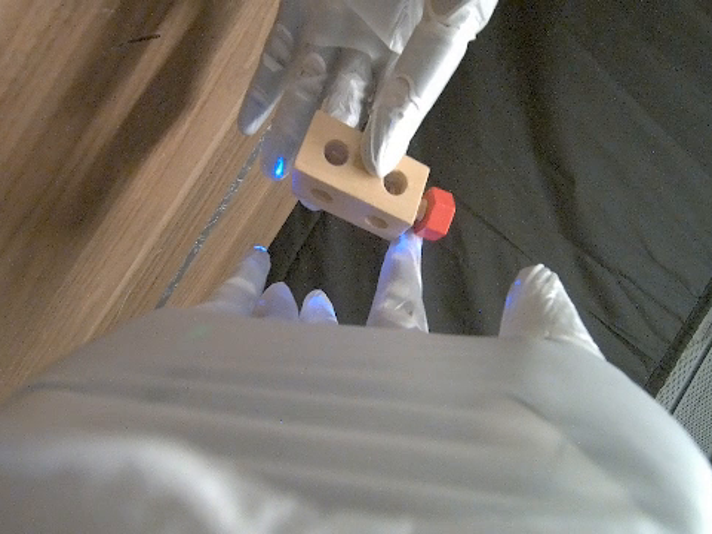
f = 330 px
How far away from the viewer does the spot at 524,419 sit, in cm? 5.9 cm
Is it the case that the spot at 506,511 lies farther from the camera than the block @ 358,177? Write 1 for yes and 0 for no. 0
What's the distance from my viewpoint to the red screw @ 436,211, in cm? 17.4 cm
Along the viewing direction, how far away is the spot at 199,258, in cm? 42.1 cm
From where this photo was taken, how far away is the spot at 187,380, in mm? 64 mm
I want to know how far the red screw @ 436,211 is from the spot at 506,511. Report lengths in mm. 140 mm
